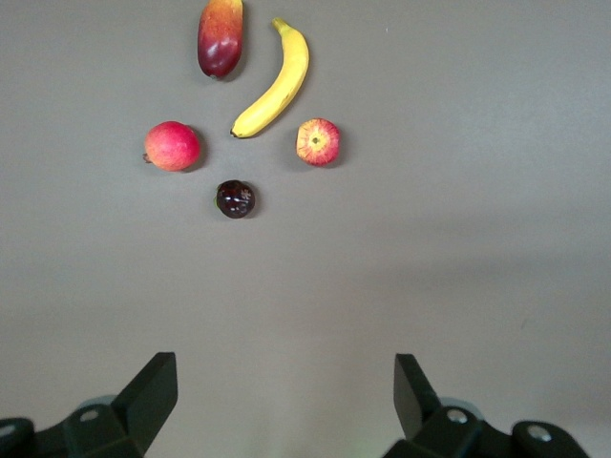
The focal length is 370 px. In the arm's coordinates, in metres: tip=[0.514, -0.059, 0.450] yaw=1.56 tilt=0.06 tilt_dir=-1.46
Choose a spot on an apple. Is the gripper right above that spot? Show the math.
Apple: pixel (319, 135)
Spot straight below the gripper: (318, 244)
Gap right in the picture ≈ 0.007 m
Gap up in the picture ≈ 0.166 m
Picture right, in the arm's axes = (cos(yaw), sin(yaw)) = (cos(1.56), sin(1.56)) = (0.011, 1.000)
Picture up, in the arm's axes = (-sin(yaw), cos(yaw)) = (-1.000, 0.011)
Move = gap right · picture right + gap up · picture up = 0.007 · (0.011, 1.000) + 0.166 · (-1.000, 0.011) = (-0.166, 0.009) m
Goal = tip + move = (0.514, -0.059) + (-0.166, 0.009) = (0.348, -0.050) m
Distance to move = √((-0.166)² + 0.009²) = 0.166 m
Lined up (within 0.02 m)? 0.166 ≥ 0.02, so no
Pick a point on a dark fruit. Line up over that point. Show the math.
Dark fruit: pixel (234, 195)
Spot straight below the gripper: (318, 244)
Gap right in the picture ≈ -0.124 m
Gap up in the picture ≈ 0.085 m
Picture right, in the arm's axes = (cos(yaw), sin(yaw)) = (cos(1.56), sin(1.56)) = (0.011, 1.000)
Picture up, in the arm's axes = (-sin(yaw), cos(yaw)) = (-1.000, 0.011)
Move = gap right · picture right + gap up · picture up = -0.124 · (0.011, 1.000) + 0.085 · (-1.000, 0.011) = (-0.086, -0.123) m
Goal = tip + move = (0.514, -0.059) + (-0.086, -0.123) = (0.428, -0.182) m
Distance to move = √((-0.086)² + (-0.123)²) = 0.150 m
Already lined up (within 0.02 m)? 0.150 ≥ 0.02, so no
